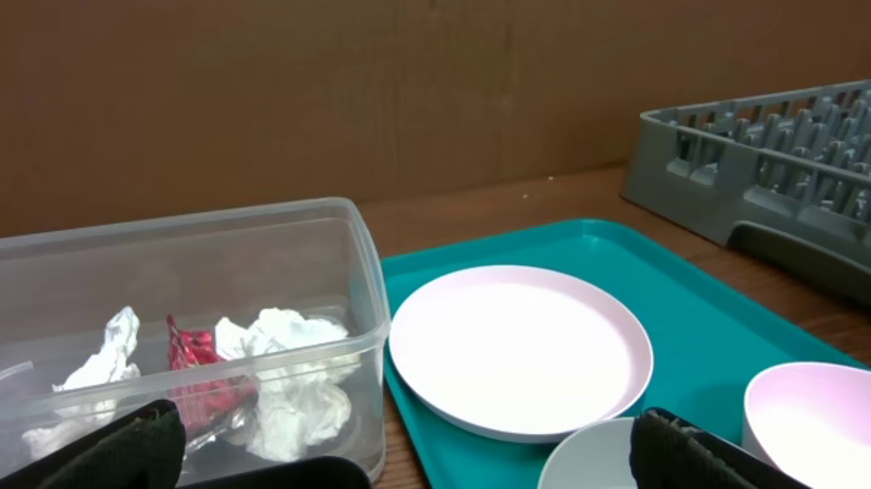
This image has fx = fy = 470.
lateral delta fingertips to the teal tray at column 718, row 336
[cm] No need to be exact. 24 cm right
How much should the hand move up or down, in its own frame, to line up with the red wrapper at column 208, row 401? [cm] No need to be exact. 9 cm down
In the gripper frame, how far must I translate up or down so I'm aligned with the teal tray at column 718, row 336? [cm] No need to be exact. 14 cm down
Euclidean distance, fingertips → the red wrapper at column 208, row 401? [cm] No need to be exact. ~16 cm
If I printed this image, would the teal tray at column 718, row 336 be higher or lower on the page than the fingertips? higher
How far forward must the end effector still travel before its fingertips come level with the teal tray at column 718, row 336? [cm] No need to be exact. ~23 cm
